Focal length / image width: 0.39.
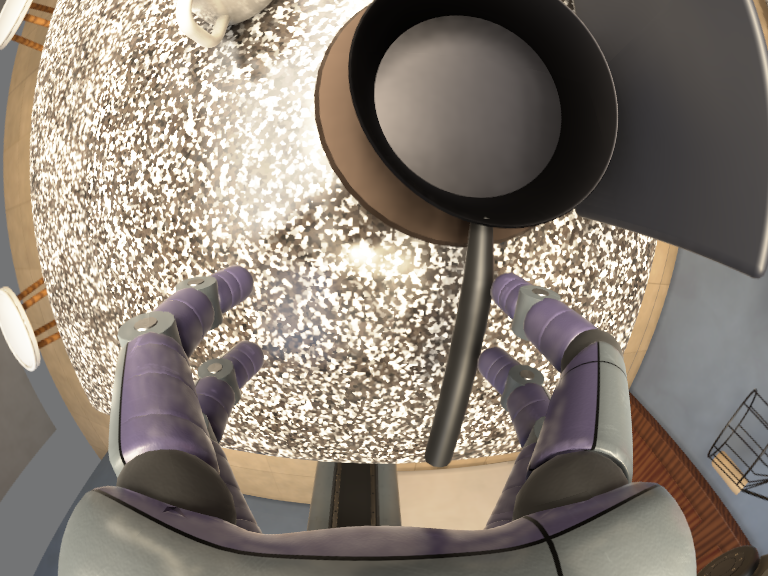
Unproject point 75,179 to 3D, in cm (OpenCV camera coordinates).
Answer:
(-35.5, -12.5, 19.7)

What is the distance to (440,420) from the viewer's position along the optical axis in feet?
0.614

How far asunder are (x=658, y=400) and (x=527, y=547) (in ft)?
7.781

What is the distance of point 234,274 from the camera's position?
0.129 metres

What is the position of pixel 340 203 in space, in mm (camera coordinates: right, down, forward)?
(-35, -67, 231)

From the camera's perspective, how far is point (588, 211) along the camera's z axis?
0.199 m

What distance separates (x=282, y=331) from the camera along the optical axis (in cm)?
26.9

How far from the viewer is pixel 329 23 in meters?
0.174

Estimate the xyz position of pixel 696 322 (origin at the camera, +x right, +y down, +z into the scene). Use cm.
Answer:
(188.6, 20.8, 109.7)

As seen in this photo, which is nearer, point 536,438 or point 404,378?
point 536,438

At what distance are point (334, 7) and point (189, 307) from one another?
0.824 feet

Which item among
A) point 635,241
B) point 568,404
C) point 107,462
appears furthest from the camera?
point 107,462

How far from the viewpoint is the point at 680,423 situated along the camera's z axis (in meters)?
1.084

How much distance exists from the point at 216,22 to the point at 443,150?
0.214 m

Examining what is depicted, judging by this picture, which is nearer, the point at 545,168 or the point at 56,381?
the point at 545,168

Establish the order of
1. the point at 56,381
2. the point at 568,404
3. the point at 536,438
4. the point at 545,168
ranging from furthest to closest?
the point at 56,381 > the point at 545,168 > the point at 536,438 > the point at 568,404

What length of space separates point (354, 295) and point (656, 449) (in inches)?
89.16

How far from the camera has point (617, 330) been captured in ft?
0.943

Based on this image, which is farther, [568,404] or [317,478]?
[317,478]

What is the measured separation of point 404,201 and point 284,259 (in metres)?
0.111

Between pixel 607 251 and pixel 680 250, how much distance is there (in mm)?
1941

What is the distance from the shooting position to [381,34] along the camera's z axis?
5.76 inches

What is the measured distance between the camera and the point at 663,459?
108.0 cm
